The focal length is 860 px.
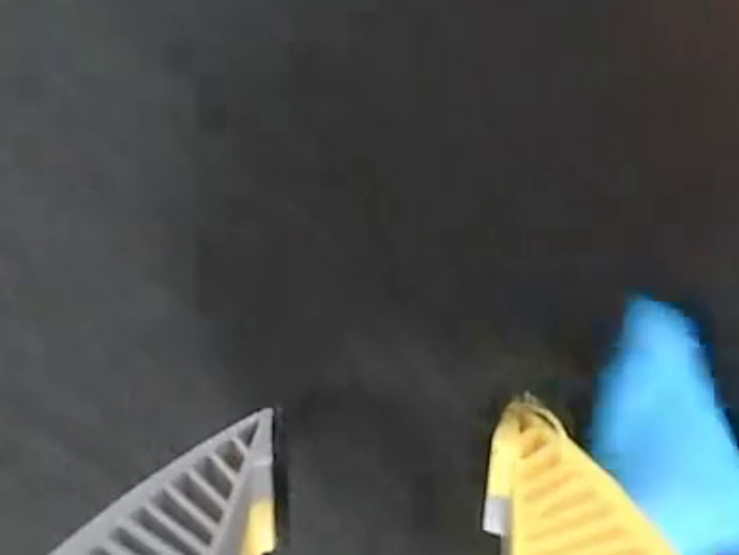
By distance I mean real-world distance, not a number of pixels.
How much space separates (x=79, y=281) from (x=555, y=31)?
0.272 ft

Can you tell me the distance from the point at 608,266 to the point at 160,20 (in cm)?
7.3

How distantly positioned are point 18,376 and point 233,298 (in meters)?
0.044

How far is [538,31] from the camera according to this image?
0.114m

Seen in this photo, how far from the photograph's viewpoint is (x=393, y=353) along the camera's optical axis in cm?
13.1

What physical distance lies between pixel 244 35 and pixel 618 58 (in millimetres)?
51

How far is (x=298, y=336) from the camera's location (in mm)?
134

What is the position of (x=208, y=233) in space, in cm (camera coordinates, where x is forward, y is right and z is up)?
(13.2, -2.5, 0.7)

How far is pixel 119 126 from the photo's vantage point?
0.431 feet

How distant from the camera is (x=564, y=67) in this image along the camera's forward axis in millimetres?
114

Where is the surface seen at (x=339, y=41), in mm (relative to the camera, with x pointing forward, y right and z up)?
(120, -4, 33)

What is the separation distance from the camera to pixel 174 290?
5.37 inches

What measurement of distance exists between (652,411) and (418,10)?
6.4cm

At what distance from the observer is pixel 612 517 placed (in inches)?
4.07

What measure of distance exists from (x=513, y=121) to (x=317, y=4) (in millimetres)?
31

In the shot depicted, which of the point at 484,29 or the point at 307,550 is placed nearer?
the point at 484,29

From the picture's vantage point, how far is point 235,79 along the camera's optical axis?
12.5 centimetres

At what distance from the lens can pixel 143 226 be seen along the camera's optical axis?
0.442ft

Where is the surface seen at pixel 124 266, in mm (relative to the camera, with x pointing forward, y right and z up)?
(137, -39, 2)
